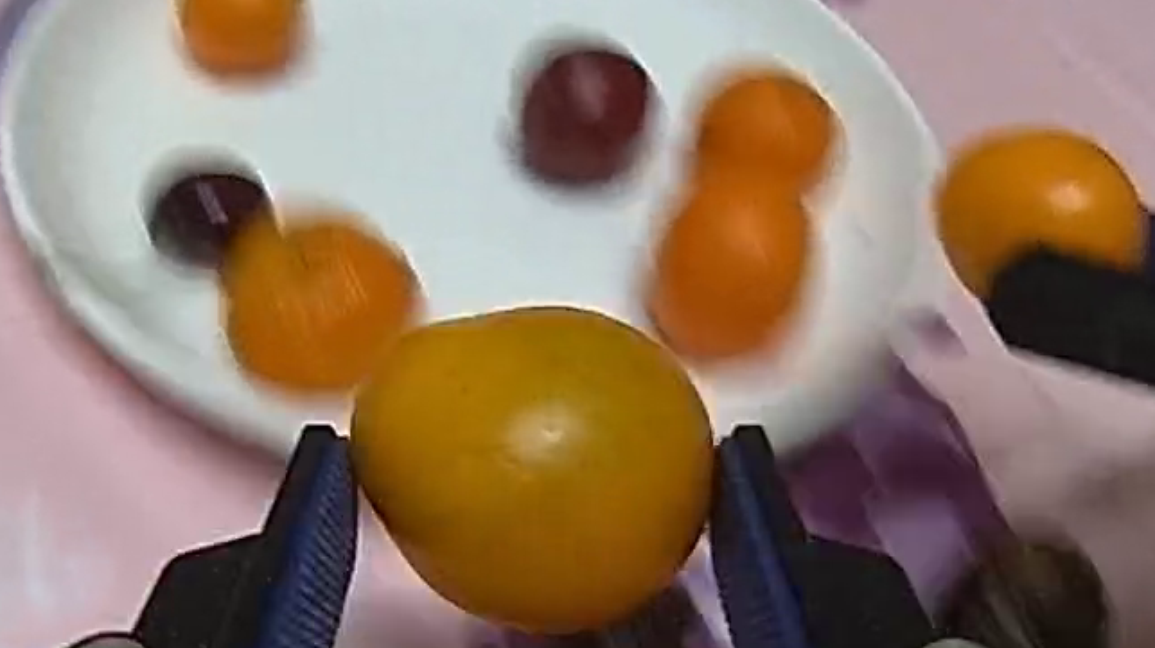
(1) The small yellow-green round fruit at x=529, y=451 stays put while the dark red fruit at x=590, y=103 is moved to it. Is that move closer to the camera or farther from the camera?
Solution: Closer.
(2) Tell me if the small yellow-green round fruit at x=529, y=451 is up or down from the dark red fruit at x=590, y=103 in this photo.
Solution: Down.
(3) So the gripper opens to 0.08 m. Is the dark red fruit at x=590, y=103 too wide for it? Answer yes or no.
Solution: No.
